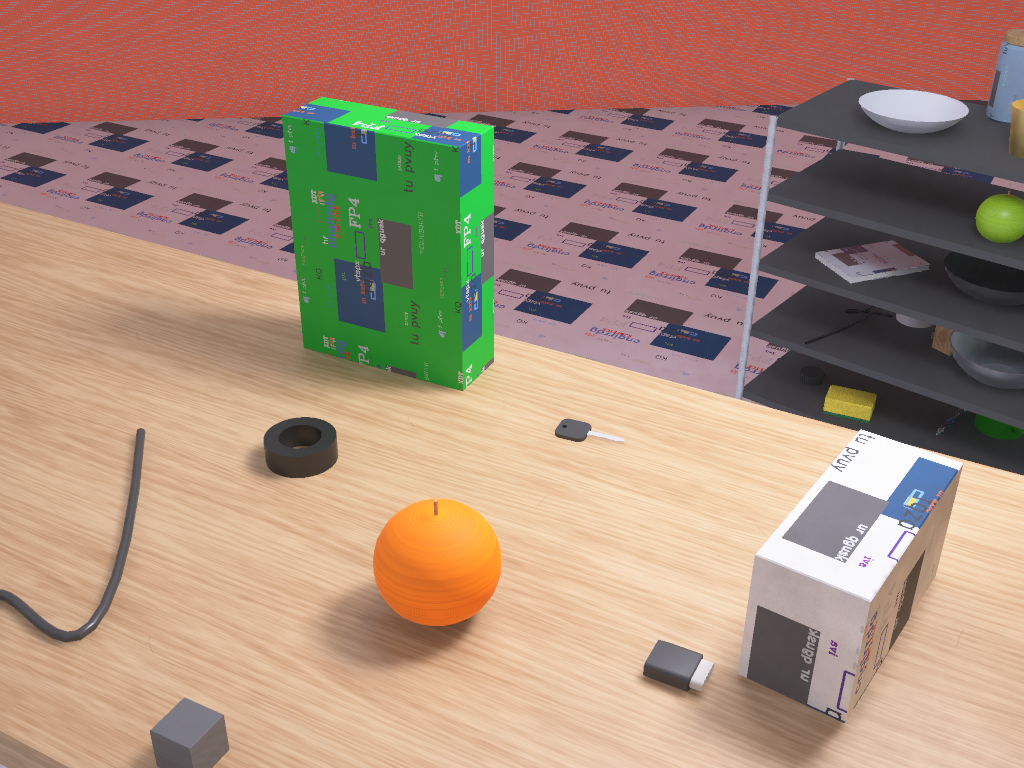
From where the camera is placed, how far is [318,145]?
0.922 metres

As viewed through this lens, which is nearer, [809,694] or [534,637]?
[809,694]

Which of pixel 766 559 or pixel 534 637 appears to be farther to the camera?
pixel 534 637

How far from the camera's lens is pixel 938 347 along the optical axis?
2199mm

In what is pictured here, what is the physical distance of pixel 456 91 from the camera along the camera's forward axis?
431.0cm

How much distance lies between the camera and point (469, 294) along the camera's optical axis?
93.7cm

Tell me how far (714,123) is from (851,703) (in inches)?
150.17

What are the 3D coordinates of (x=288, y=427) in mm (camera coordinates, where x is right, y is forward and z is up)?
(-169, 887, -33)

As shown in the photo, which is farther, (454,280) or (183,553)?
(454,280)

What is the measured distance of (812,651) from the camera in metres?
0.653

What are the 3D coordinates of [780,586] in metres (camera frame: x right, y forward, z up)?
(0.148, 0.647, -0.111)

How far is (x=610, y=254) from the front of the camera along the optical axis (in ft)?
10.728

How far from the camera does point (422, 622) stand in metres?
0.706

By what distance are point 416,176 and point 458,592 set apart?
1.141 feet

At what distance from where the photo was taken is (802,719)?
66.4 centimetres

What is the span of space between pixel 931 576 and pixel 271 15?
379.9 cm

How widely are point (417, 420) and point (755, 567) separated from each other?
35.8 centimetres

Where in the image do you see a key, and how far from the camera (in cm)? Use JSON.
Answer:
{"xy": [581, 432], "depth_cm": 91.3}
